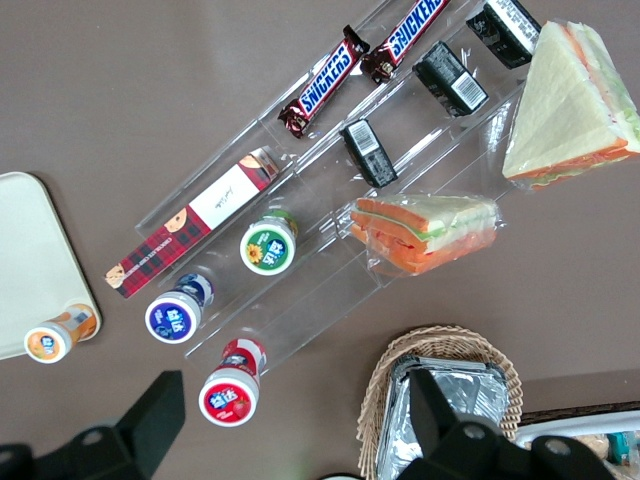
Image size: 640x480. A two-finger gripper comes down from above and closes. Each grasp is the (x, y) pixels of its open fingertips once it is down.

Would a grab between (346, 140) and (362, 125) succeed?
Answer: No

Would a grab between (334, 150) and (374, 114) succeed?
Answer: Yes

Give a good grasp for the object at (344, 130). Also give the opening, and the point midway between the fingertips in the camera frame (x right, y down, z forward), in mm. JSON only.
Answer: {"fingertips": [[348, 161], [381, 136]], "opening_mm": 44, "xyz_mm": [44, -100, 421]}

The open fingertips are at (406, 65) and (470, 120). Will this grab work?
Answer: Yes

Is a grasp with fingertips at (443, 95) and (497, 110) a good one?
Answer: No

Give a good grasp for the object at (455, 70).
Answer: [[420, 105], [473, 61]]

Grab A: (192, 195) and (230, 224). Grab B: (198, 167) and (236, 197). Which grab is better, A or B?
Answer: A

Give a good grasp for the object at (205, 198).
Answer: [[177, 204], [211, 243]]

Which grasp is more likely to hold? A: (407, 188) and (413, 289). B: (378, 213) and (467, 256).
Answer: A

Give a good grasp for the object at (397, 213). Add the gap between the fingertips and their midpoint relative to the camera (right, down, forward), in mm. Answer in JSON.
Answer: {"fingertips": [[439, 182], [445, 281]], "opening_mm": 88, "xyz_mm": [101, -6, 330]}

